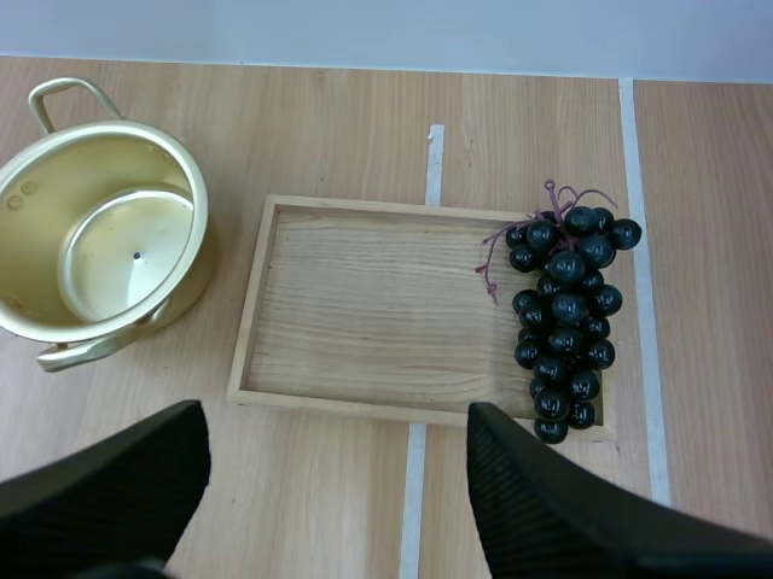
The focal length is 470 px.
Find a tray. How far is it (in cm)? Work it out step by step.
Pixel: (362, 302)
Opposite edges: (379, 417), (396, 203)
Apparent span = sqrt((396 - 379)^2 + (417 - 203)^2) = 215 px
Real span ≈ 15.9 cm
Distance = focal length * real span / apparent span = 470 * 15.9 / 215 = 34.8 cm
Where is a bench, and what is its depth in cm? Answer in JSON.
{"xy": [362, 121], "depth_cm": 41.3}
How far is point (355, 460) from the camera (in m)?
0.327
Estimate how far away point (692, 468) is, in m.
0.315
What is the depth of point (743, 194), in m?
0.373
